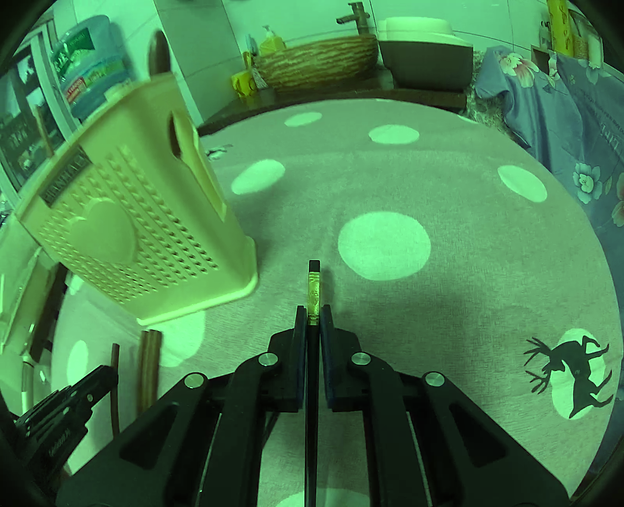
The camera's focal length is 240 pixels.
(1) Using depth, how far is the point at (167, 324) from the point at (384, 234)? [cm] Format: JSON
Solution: {"answer_cm": 19.4}
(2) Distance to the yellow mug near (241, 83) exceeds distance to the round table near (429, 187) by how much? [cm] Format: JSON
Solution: {"answer_cm": 53.6}
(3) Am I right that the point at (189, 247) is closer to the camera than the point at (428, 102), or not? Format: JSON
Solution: {"answer": true}
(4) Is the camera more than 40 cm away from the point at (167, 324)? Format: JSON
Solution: {"answer": false}
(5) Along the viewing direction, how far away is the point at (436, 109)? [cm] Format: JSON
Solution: {"answer_cm": 32.8}
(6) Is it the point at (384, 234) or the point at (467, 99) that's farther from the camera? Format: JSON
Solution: {"answer": "point at (467, 99)"}
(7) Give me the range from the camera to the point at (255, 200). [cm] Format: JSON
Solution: {"answer_cm": 25.0}
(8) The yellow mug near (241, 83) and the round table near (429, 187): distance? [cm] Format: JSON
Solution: {"answer_cm": 88.8}
